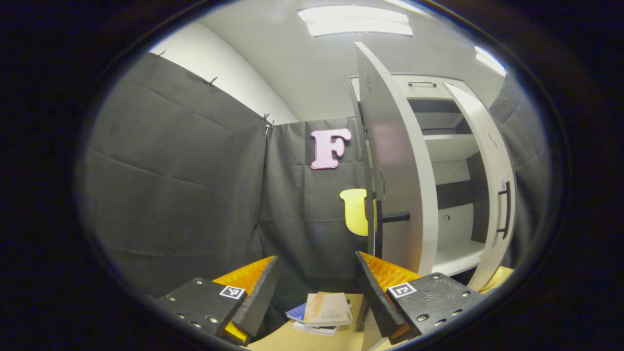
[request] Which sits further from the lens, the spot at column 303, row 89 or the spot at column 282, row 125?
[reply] the spot at column 303, row 89
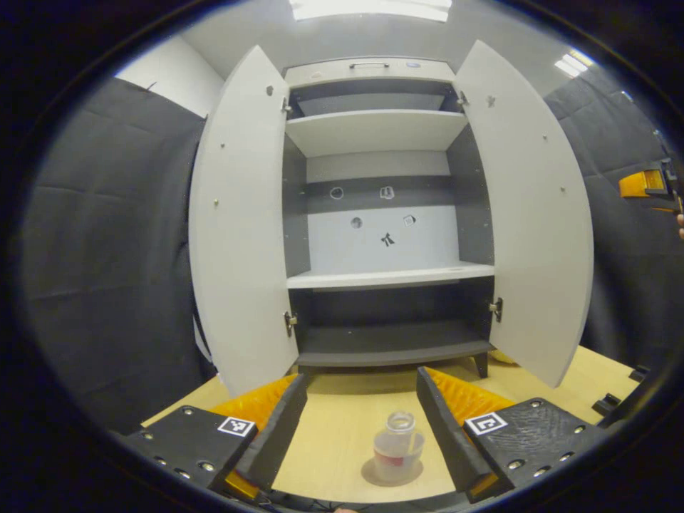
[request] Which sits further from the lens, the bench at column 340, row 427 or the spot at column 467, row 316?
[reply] the spot at column 467, row 316
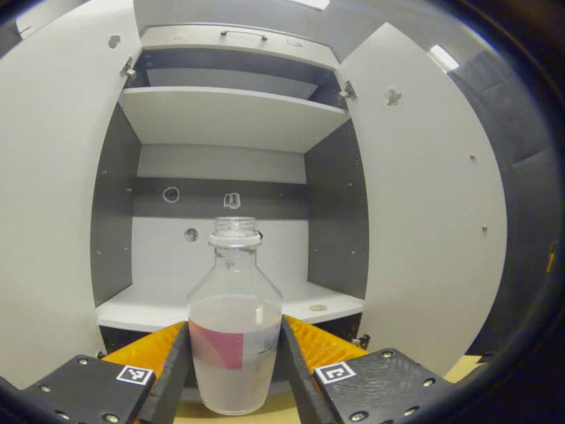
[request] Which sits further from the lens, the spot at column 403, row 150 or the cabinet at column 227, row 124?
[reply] the cabinet at column 227, row 124
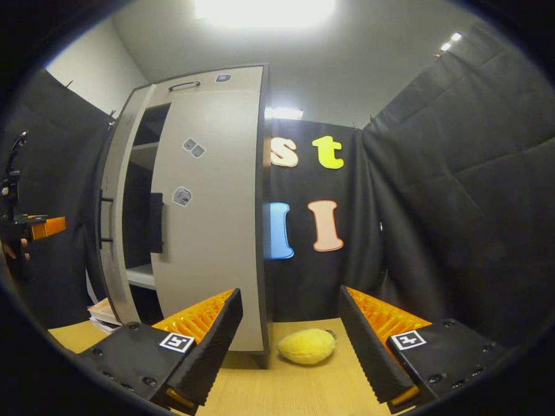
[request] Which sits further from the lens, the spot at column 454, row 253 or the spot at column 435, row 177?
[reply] the spot at column 435, row 177
